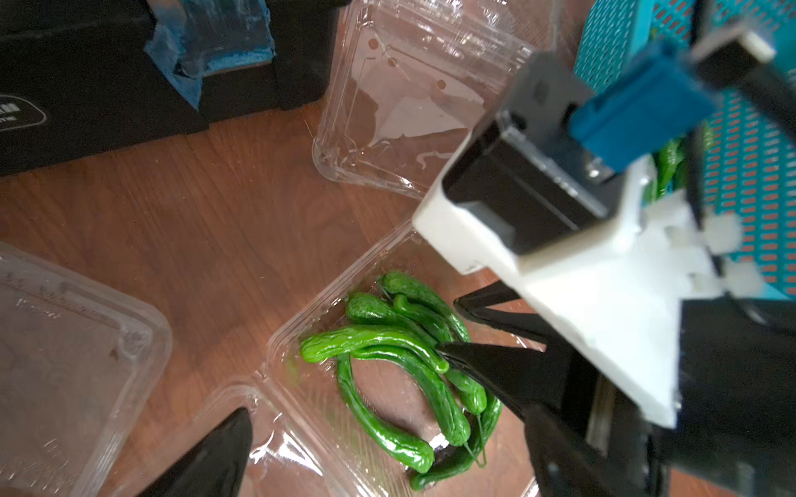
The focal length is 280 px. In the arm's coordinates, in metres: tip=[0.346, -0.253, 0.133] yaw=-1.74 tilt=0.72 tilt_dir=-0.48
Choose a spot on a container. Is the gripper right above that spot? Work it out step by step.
Container: at (313, 454)
Spot straight below the gripper: (355, 362)
Error right in the picture ≈ -0.025 m
Error up in the picture ≈ -0.056 m
Picture right, in the arm's axes = (cos(yaw), sin(yaw)) = (cos(-1.74), sin(-1.74)) = (-0.168, -0.986)
Picture up, in the arm's axes = (-sin(yaw), cos(yaw)) = (0.986, -0.168)
Move = error right * picture right + error up * picture up = -0.025 * (-0.168, -0.986) + (-0.056) * (0.986, -0.168) = (-0.051, 0.034) m
New position = tip + move = (0.346, -0.253) + (-0.051, 0.034) = (0.295, -0.219) m
Distance to move = sqrt((-0.051)^2 + 0.034^2) = 0.061 m
Lined up (within 0.02 m)? 0.061 >= 0.02, so no
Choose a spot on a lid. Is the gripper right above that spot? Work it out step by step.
Lid: at (84, 340)
Spot straight below the gripper: (355, 362)
Error right in the picture ≈ -0.161 m
Error up in the picture ≈ 0.016 m
Picture right, in the arm's axes = (cos(yaw), sin(yaw)) = (cos(-1.74), sin(-1.74)) = (-0.168, -0.986)
Picture up, in the arm's axes = (-sin(yaw), cos(yaw)) = (0.986, -0.168)
Move = error right * picture right + error up * picture up = -0.161 * (-0.168, -0.986) + 0.016 * (0.986, -0.168) = (0.043, 0.156) m
New position = tip + move = (0.346, -0.253) + (0.043, 0.156) = (0.389, -0.097) m
Distance to move = sqrt(0.043^2 + 0.156^2) = 0.162 m
Lined up (within 0.02 m)? 0.162 >= 0.02, so no
